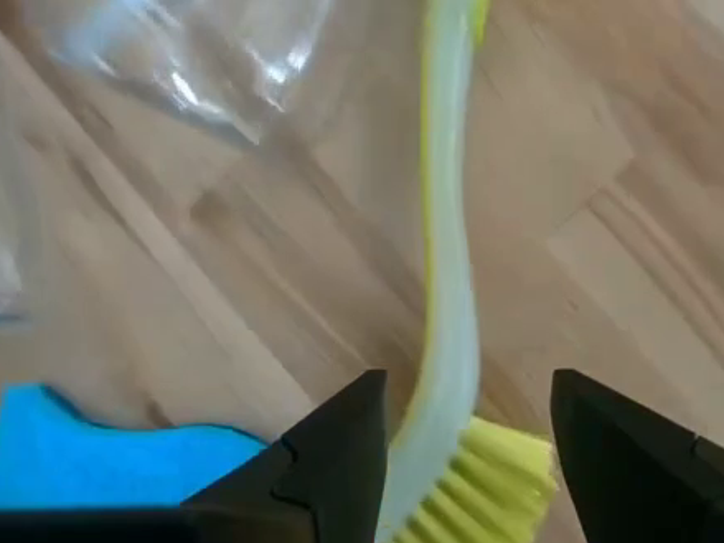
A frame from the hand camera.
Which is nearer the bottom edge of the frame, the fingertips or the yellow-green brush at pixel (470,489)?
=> The yellow-green brush at pixel (470,489).
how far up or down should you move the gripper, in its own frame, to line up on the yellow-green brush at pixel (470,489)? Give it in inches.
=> 1.6in down.
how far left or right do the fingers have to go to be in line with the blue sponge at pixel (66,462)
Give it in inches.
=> 5.2in left.
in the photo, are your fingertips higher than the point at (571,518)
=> Yes.
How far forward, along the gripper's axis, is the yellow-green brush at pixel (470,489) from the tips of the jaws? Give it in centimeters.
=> About 1.7cm.
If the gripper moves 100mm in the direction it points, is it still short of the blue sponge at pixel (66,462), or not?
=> No.
